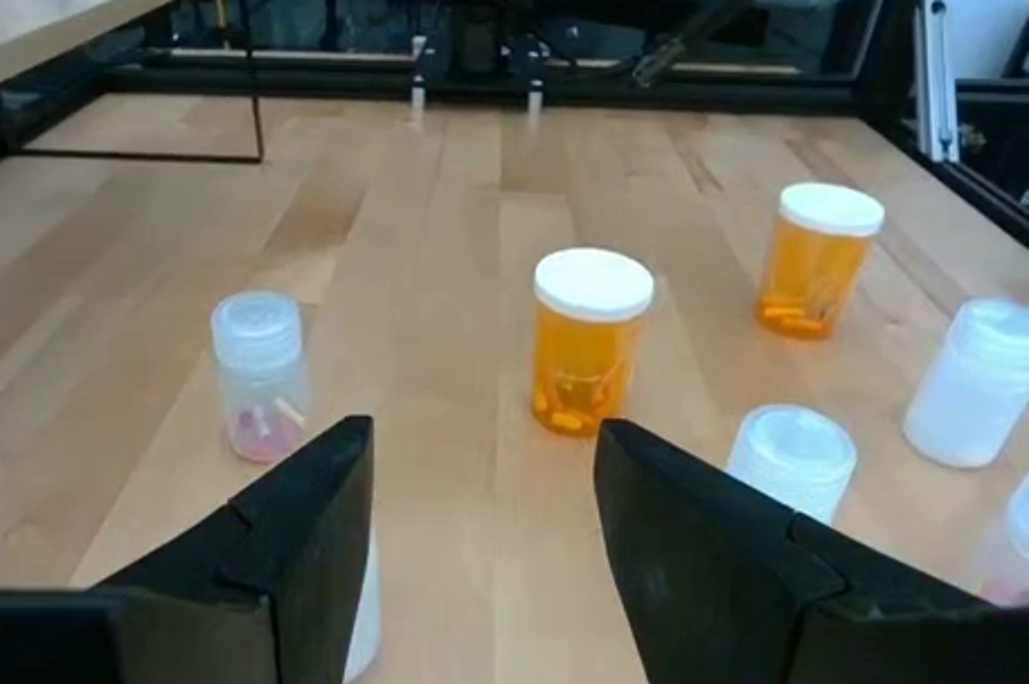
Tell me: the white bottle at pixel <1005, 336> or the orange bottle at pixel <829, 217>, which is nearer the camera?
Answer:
the white bottle
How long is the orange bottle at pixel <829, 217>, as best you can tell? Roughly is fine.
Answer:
7 cm
